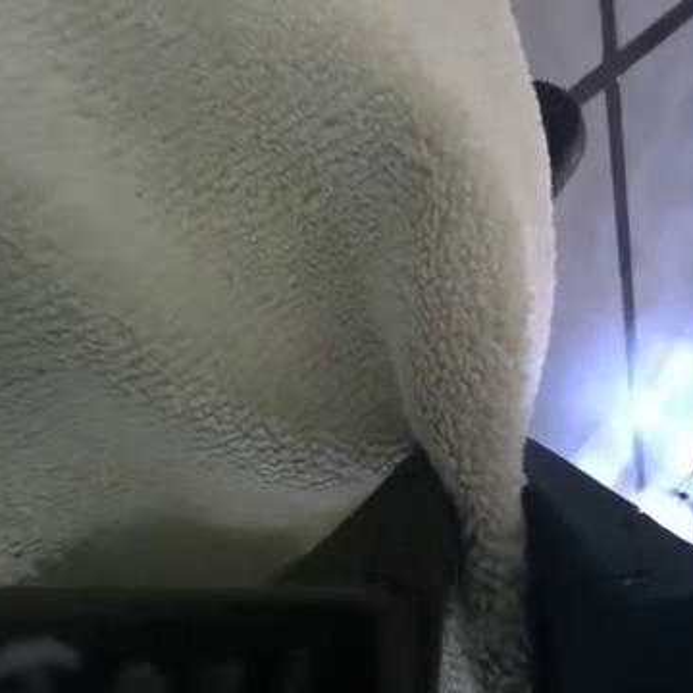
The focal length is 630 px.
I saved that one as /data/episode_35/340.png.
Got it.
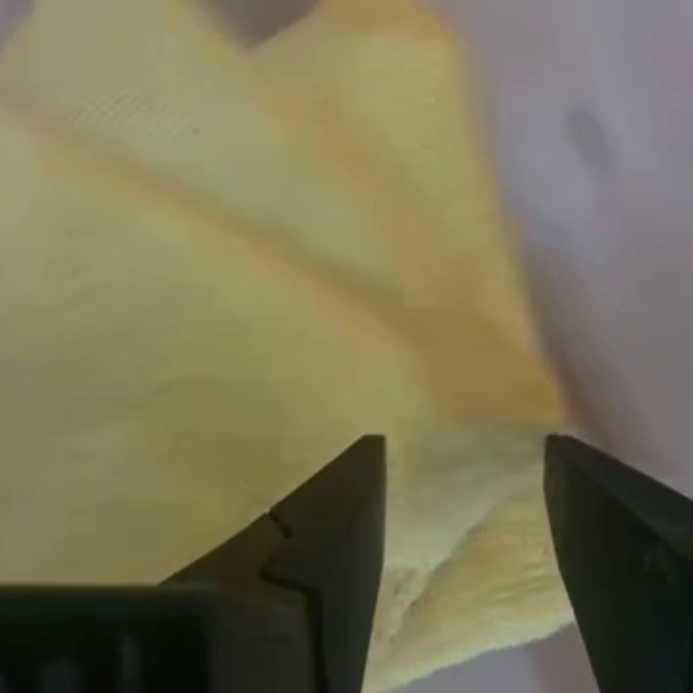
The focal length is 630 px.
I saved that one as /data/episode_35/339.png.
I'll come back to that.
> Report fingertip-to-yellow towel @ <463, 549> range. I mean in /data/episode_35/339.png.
0.033 m
